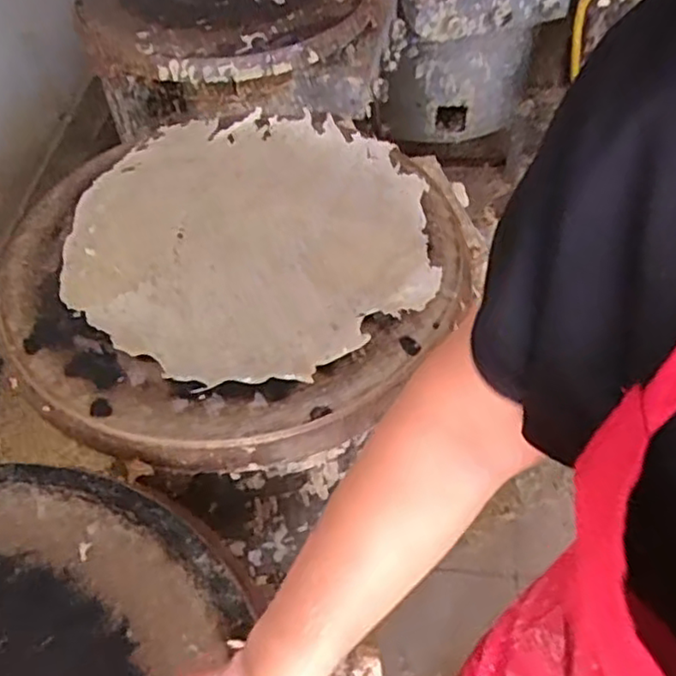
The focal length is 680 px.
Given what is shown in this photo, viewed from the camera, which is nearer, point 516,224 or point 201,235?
point 516,224

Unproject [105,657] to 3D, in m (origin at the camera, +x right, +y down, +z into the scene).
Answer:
(-0.189, 0.260, 0.548)

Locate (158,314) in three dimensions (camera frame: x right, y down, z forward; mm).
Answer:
(-205, -27, 774)

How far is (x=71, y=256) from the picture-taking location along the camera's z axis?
81.6 centimetres

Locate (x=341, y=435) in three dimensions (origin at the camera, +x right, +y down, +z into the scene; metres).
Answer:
(0.004, 0.104, 0.715)

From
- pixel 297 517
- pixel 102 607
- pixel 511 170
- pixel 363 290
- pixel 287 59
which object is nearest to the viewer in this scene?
pixel 102 607

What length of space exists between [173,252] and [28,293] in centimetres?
17.4

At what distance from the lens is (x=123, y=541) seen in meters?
0.61

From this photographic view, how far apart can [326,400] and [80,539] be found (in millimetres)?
269

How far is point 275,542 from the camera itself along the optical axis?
0.93 metres

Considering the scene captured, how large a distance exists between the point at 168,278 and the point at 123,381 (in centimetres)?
14.1

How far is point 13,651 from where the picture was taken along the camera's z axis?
553mm

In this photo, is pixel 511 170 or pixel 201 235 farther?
pixel 511 170

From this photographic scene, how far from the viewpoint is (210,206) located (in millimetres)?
867

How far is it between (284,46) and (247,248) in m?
0.46

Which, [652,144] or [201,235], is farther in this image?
[201,235]

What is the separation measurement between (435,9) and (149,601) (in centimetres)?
116.0

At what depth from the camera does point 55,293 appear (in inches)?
31.28

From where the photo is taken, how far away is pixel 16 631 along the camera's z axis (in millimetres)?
562

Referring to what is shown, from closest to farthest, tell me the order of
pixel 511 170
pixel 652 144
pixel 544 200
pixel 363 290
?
pixel 652 144
pixel 544 200
pixel 363 290
pixel 511 170

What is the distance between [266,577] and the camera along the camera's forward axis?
1.00 meters

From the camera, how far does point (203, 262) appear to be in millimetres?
811

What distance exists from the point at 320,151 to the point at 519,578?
0.83 meters
